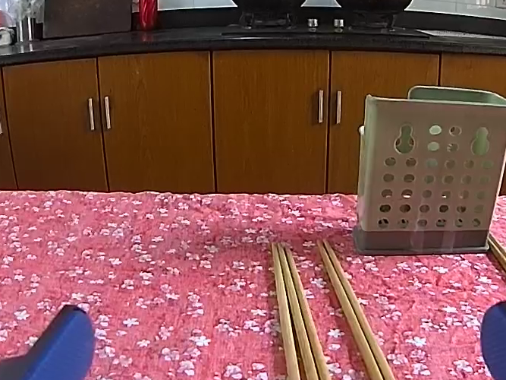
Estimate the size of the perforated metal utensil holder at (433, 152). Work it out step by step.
Actual size ≈ 15.9 cm
Opposite edges: (428, 253), (441, 87)
Size in the image = √((441 − 428)² + (253 − 87)²) = 167 px
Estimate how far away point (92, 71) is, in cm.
142.8
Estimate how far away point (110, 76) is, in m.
1.439
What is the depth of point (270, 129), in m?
1.551
